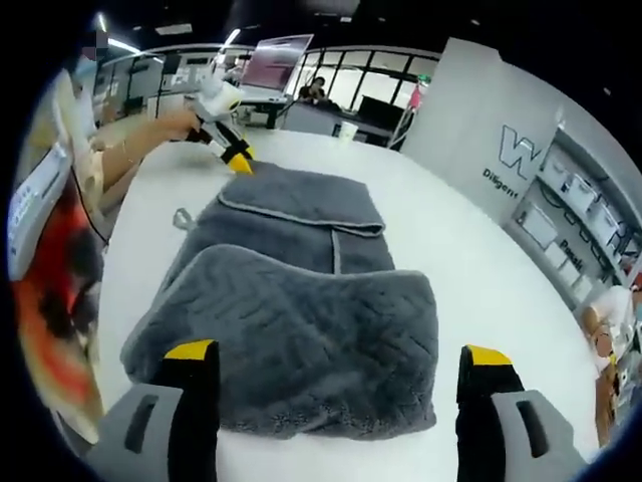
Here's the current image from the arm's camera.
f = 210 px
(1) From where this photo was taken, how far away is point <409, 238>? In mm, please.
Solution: 360
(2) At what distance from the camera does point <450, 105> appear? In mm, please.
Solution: 1887
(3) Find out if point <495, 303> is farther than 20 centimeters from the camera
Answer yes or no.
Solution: Yes.
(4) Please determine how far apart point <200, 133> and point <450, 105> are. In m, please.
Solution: 2.839
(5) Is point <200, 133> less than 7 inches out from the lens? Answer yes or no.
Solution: No.
